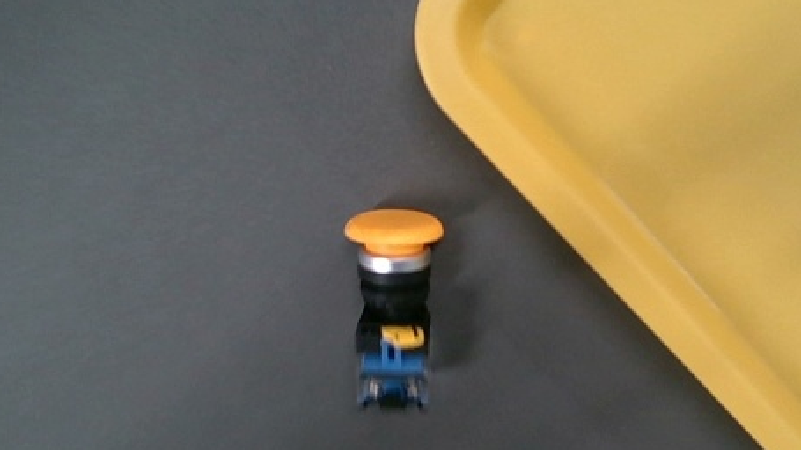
Which way, right or left, should you tell someone standing in front of the camera and facing it to turn so the yellow tray at 736,81 is straight ahead?

left

After a horizontal flip (left swapped with right), which half of the image would the part of the yellow tray at 736,81 be in, left or right?

left

